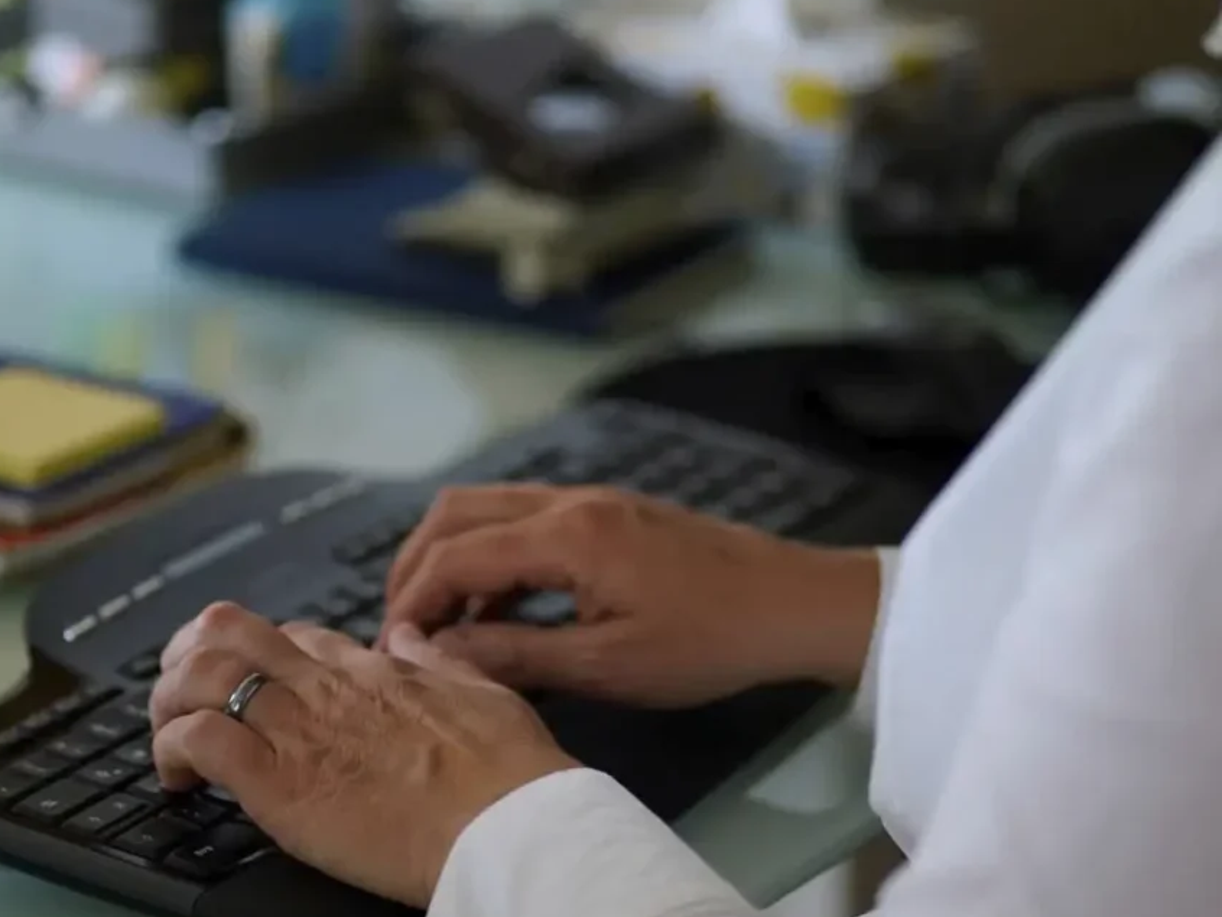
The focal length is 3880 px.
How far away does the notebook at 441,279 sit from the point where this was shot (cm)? 169.7 centimetres from the camera.
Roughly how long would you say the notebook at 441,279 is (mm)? Maybe 233 millimetres.
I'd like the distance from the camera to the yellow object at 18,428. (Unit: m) Estimated at 1.433 metres.
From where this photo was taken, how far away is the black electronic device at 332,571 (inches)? Estimated at 53.7 inches.
